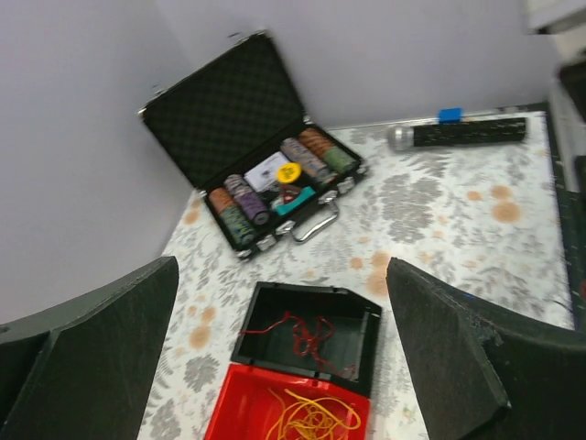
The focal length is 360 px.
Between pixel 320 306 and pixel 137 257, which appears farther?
pixel 137 257

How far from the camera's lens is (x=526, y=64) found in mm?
628

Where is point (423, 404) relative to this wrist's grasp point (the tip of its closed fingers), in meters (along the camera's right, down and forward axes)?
(0.044, 0.038, -0.039)

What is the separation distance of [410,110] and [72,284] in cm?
73.1

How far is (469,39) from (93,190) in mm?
710

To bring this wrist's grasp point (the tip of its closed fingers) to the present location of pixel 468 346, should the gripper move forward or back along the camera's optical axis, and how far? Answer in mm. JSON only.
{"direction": "back", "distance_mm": 65}

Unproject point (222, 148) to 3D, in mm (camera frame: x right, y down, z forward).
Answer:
(-133, -159, 763)

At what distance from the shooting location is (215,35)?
759 mm

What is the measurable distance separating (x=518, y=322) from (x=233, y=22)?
30.91 inches

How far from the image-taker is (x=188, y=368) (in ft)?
1.907

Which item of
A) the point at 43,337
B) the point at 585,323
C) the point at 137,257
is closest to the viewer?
the point at 43,337

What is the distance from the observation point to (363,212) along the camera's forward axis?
25.31 inches

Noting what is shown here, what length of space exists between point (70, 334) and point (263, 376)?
406mm

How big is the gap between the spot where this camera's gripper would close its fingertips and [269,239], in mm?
499

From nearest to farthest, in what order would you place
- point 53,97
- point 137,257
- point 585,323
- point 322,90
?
1. point 585,323
2. point 53,97
3. point 137,257
4. point 322,90

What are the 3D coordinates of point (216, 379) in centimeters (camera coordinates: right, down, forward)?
(-10.7, 24.1, 55.1)

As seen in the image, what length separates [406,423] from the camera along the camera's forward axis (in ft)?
1.407

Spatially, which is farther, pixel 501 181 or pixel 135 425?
pixel 501 181

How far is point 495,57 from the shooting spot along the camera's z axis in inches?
24.83

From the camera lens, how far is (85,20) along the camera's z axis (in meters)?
0.615

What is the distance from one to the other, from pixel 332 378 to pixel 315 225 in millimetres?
301

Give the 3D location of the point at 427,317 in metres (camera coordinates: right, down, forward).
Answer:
(0.043, 0.029, 0.109)

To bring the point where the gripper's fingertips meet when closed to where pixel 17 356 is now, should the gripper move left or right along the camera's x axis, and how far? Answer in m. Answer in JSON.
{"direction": "left", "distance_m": 0.045}

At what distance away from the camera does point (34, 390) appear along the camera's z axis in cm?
6.5

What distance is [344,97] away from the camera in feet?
2.574

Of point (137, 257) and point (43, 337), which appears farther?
point (137, 257)

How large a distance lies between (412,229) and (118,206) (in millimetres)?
535
